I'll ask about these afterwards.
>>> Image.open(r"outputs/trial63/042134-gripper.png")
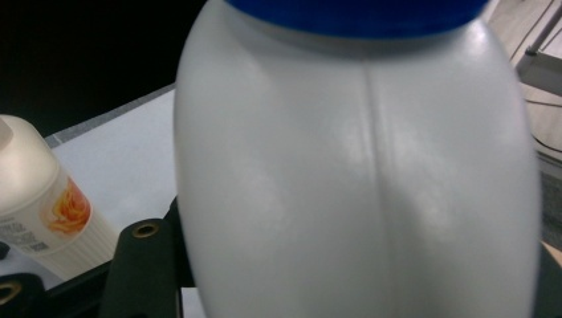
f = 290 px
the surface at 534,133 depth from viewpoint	143 centimetres.
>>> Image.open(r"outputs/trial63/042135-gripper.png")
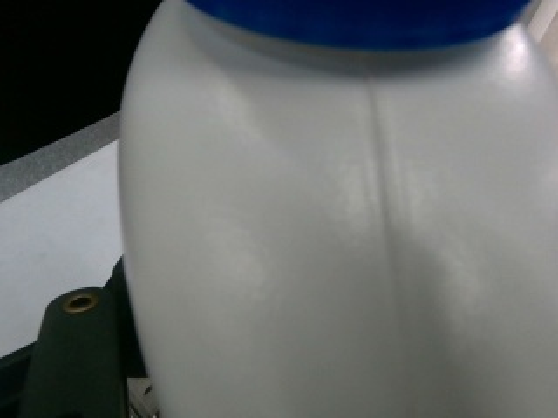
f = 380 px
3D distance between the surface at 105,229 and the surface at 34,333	11 centimetres.
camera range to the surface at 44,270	31 centimetres.
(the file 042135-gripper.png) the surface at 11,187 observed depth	121 centimetres.
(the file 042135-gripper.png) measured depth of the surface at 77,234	34 centimetres.
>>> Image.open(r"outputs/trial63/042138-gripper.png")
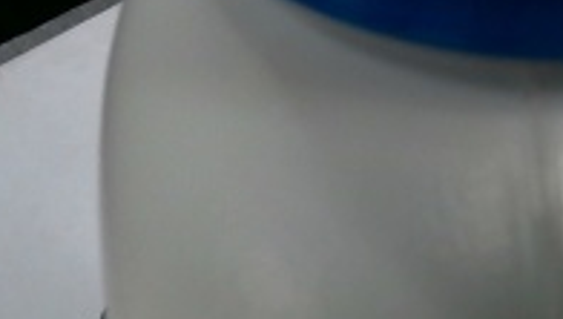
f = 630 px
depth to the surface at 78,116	37 centimetres.
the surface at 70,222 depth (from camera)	31 centimetres.
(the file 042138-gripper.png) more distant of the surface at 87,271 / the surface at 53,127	The surface at 53,127.
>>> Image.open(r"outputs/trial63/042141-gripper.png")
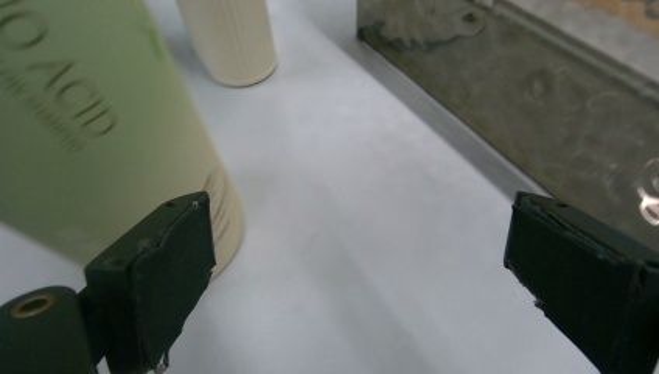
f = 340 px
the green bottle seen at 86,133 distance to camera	9 centimetres.
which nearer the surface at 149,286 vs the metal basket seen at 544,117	The surface at 149,286.
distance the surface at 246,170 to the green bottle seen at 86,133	13 centimetres.
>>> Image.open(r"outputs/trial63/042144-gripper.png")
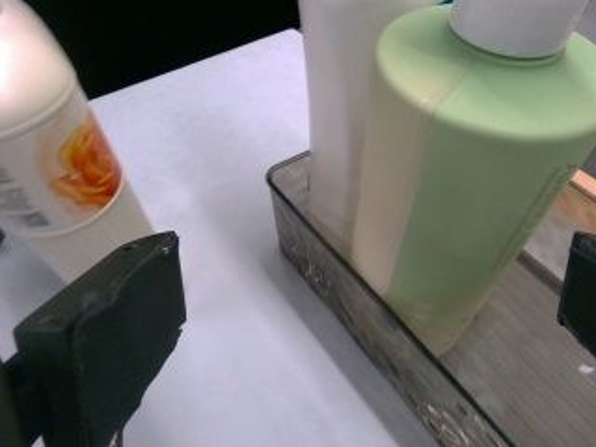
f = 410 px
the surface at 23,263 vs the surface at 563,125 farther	The surface at 23,263.
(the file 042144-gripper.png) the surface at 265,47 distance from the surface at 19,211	38 centimetres.
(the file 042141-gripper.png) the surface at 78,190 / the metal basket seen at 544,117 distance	20 centimetres.
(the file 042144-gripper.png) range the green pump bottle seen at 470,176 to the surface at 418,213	3 centimetres.
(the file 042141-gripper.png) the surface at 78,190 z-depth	10 centimetres.
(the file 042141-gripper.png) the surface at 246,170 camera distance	22 centimetres.
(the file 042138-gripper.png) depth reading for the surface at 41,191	33 centimetres.
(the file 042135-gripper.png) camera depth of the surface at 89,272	31 centimetres.
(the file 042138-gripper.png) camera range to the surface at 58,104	37 centimetres.
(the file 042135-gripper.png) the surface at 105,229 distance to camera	34 centimetres.
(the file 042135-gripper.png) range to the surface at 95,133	140 centimetres.
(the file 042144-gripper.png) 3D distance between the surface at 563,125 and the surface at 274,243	23 centimetres.
